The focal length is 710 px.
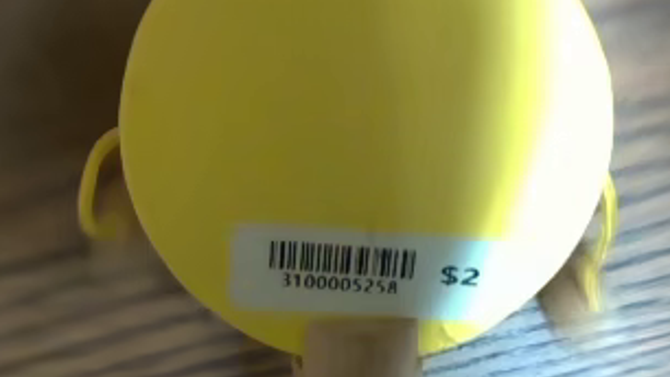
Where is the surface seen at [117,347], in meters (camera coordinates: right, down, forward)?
(-0.037, 0.027, 0.121)

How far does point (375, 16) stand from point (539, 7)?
0.052 feet

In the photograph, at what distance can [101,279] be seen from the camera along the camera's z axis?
0.383 feet

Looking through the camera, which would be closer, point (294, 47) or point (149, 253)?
point (294, 47)

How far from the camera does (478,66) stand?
0.225 feet

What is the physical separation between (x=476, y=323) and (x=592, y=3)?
5.3 centimetres

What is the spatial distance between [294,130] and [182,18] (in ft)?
0.049

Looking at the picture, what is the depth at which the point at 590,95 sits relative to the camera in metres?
0.070

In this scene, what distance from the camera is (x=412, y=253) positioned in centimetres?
7.5

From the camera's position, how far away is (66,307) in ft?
0.389

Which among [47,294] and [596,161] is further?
[47,294]

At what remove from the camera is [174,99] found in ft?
0.233

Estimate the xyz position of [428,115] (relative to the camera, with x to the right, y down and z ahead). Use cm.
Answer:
(0.9, -0.7, 7.0)

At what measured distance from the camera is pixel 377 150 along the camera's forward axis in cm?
7.1

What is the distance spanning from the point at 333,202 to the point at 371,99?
0.011 m

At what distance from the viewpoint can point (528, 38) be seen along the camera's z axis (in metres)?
0.068

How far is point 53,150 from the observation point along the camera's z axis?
0.359 ft

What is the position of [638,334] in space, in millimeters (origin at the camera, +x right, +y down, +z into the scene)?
(53, 25, 120)
